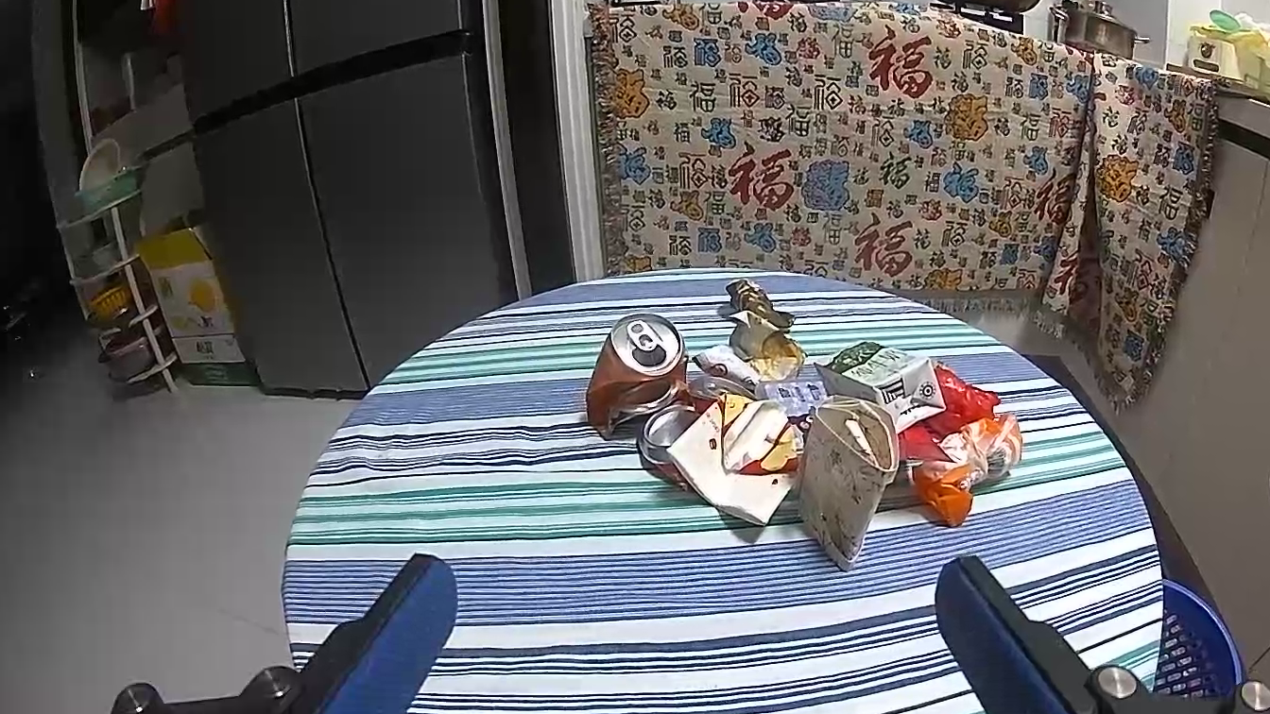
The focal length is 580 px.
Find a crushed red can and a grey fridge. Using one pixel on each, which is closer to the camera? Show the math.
Crushed red can: pixel (637, 378), depth ≈ 39.0 cm
Grey fridge: pixel (359, 203), depth ≈ 99.1 cm
Compare the depths: 39.0 < 99.1
Closer to the camera: crushed red can
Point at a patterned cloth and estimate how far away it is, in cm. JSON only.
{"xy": [931, 157], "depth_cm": 92.6}
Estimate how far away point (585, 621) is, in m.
0.287
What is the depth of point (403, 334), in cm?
116.2
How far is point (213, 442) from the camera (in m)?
1.217
